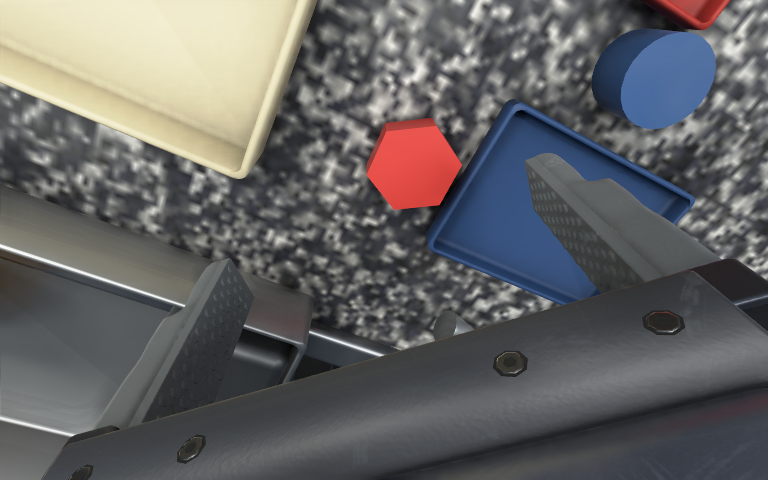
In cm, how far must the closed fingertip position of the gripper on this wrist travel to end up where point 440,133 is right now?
7.4

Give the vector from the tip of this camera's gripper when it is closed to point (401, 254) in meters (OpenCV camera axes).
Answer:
(0.012, 0.011, 0.100)

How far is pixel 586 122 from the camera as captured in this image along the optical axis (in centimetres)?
22.0

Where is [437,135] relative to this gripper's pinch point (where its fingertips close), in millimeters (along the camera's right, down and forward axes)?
(28, -48, 49)

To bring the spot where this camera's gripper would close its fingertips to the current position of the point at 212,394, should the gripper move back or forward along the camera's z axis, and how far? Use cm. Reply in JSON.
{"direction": "back", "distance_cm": 3.3}

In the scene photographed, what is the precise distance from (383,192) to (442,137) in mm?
40

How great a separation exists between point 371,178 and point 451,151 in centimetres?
4.2

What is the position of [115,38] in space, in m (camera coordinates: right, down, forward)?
(-0.121, -0.091, 0.191)

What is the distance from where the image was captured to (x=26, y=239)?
202 millimetres

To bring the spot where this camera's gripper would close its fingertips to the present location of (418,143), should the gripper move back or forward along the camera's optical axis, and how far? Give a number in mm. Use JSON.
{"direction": "forward", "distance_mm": 50}

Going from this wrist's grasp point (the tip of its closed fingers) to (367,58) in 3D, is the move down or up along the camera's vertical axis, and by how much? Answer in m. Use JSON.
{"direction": "up", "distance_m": 0.084}

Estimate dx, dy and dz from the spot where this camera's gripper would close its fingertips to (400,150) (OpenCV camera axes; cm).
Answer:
(1.0, -4.1, 5.2)

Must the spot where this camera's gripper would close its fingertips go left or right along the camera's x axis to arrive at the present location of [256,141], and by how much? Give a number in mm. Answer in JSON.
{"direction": "left", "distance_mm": 54}

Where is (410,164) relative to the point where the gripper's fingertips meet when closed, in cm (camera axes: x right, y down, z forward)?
(1.5, -3.5, 5.5)

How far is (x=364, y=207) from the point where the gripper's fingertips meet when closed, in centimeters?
8.6

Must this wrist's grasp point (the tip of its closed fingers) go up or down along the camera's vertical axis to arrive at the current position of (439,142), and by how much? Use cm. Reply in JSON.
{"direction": "up", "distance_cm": 4.5}

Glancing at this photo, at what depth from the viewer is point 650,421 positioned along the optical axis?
4.7 cm

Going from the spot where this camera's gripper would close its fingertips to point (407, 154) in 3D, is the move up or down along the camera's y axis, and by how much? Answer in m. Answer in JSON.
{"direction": "up", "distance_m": 0.040}

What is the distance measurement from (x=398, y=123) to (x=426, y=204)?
1.72 inches

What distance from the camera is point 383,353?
284 mm
